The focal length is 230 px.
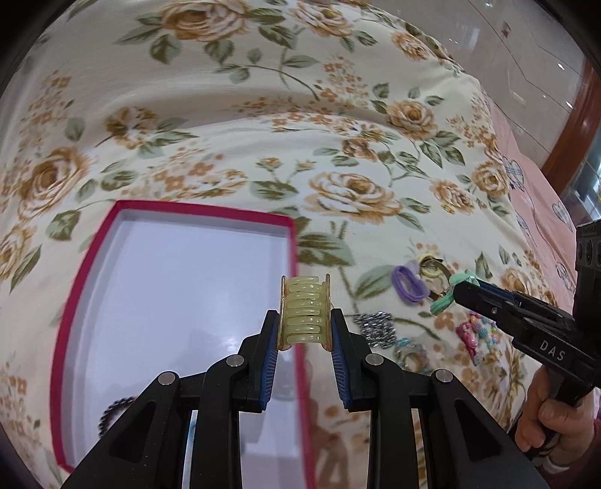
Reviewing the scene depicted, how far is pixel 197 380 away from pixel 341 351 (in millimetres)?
58

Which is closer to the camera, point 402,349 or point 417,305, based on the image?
point 402,349

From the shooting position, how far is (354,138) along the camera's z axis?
430mm

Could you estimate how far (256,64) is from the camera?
1.065 ft

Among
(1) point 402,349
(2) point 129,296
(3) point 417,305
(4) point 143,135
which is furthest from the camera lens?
(4) point 143,135

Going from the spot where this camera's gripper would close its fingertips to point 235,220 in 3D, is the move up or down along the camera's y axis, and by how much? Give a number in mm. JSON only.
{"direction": "up", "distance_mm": 76}

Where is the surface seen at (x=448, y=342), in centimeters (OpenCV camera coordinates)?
(16.9, 9.9, 22.2)

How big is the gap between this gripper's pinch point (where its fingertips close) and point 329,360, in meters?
0.087

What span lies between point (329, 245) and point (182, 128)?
34.5 centimetres

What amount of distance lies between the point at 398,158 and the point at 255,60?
1.229 feet

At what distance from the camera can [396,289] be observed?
25.5cm

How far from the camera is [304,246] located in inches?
10.63

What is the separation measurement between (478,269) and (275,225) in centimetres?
33.4

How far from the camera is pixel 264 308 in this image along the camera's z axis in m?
0.210

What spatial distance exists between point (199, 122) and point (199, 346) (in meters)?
0.389

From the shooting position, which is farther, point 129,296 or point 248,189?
point 248,189

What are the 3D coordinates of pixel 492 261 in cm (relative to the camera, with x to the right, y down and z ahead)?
(35.4, 0.7, 33.3)

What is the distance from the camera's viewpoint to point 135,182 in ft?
0.867

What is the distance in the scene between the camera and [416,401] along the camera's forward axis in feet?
0.206

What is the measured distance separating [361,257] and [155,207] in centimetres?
24.9

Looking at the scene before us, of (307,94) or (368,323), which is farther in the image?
(307,94)

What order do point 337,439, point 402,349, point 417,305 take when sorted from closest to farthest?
point 337,439 → point 402,349 → point 417,305

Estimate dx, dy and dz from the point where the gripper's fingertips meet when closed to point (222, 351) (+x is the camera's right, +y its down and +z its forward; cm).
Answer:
(-6.9, 4.4, 4.4)

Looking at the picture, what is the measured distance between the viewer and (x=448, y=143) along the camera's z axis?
54.7cm

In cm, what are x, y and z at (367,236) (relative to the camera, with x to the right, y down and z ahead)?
(8.2, -2.9, 29.5)

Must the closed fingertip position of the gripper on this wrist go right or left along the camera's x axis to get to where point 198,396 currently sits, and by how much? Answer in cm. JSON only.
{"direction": "left", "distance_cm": 3.6}

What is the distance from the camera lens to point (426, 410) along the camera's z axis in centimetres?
5.9
